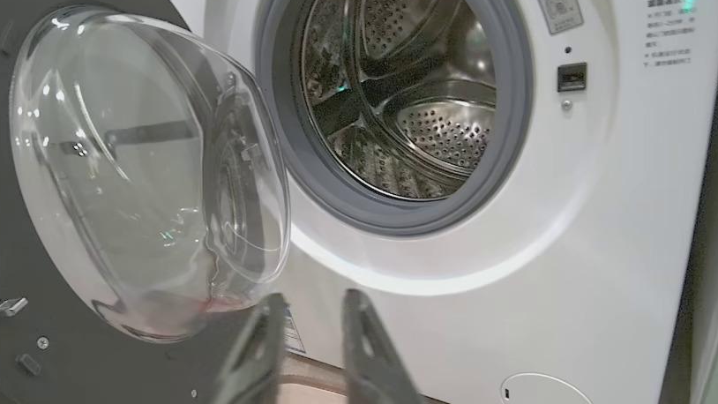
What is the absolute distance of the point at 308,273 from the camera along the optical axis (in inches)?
26.42

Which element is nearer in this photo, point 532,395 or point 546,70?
point 546,70

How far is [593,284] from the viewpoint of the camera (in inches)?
17.47

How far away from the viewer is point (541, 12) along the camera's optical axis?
0.376m

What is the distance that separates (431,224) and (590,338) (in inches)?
8.11

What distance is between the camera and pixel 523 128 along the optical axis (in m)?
0.428

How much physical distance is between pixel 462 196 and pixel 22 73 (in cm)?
40.9

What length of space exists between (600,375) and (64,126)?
556 millimetres

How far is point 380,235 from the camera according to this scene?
1.909 feet

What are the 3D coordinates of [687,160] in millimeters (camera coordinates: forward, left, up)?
(357, -252, 31)

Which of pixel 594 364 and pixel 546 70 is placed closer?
pixel 546 70

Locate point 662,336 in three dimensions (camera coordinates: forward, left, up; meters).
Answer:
(0.432, -0.292, -0.131)

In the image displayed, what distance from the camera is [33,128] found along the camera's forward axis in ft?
0.693

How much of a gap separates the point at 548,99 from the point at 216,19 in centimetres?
39.1

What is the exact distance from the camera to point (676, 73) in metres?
0.336

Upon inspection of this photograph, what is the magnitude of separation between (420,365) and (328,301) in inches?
6.62

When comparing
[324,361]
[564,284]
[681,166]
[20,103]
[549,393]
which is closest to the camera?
[20,103]

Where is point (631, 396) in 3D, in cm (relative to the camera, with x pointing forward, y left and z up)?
(48.1, -29.7, -21.4)

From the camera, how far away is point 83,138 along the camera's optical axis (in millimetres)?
234

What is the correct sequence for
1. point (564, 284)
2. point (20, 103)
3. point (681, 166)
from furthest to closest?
point (564, 284) > point (681, 166) > point (20, 103)

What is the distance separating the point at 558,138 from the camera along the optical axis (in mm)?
415

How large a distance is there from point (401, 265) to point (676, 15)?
0.377 m

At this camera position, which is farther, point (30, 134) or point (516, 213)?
point (516, 213)
